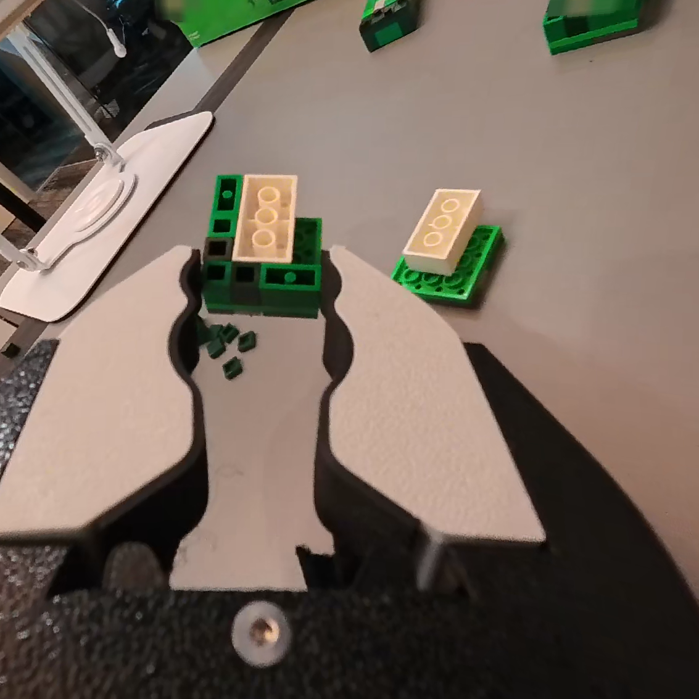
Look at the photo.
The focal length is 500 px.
> What is the depth value of the grey desk near (562, 336) (millimeters)?
160mm
> hey which is further back, the white stand near (107, 208) or the green brick block near (292, 299)
the white stand
> Note to self: check how much farther the green plate near (473, 269) is from the camera than pixel (85, 376). (in millimeters)
101mm
> What's the camera depth reading for the small dark green cube near (388, 16) (millimeters)?
297mm
> the camera and pixel (559, 648) more than 32mm apart?
yes
> Tell me if pixel (174, 298) is nearer to the camera than 200mm.
yes
> Tell me how far into the scene pixel (529, 347) sits, measured from the camera. (in millimeters)
162mm
